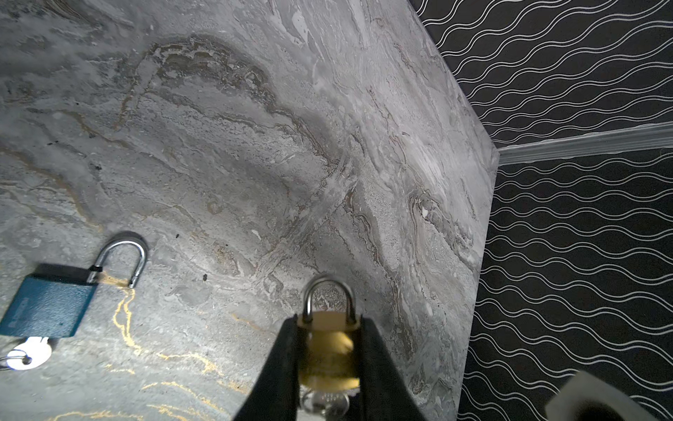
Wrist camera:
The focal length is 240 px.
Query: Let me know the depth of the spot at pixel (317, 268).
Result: 307 mm
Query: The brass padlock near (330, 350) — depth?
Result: 74 mm
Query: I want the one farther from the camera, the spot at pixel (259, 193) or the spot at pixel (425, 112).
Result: The spot at pixel (425, 112)
